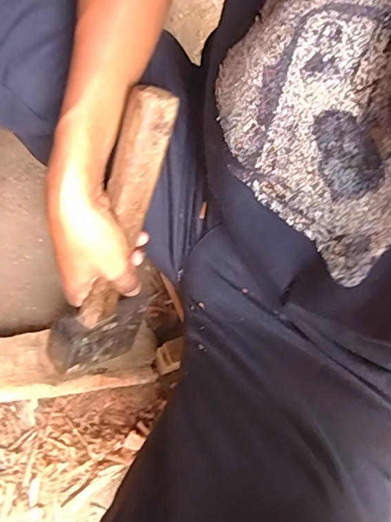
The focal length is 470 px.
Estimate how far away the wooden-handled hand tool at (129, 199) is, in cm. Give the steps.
Opposite edges: (166, 90), (69, 376)
Physical size parallel to the image plane ≈ 26.2 cm
Size in pixels = sqrt((166 - 69)^2 + (376 - 90)^2) = 302 px
Depth = focal length * physical size / size in pixels = 470 * 26.2 / 302 = 40.8 cm
